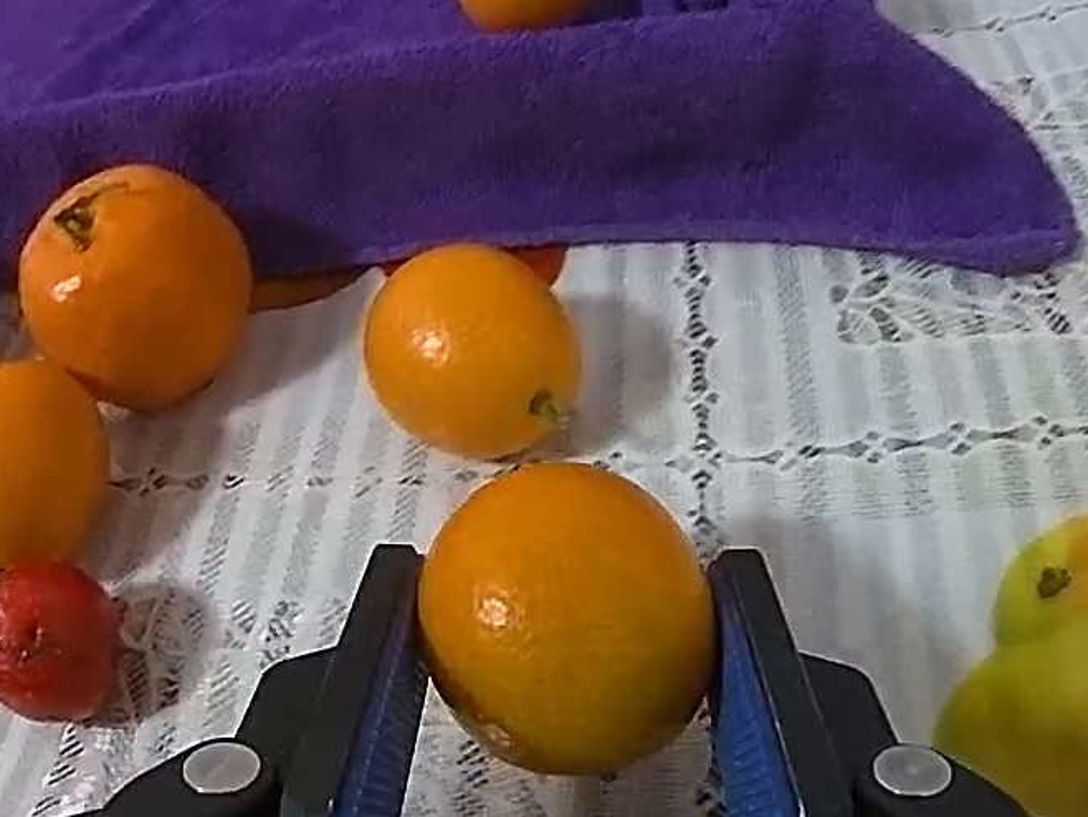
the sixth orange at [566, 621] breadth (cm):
3.1
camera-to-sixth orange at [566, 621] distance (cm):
9.7
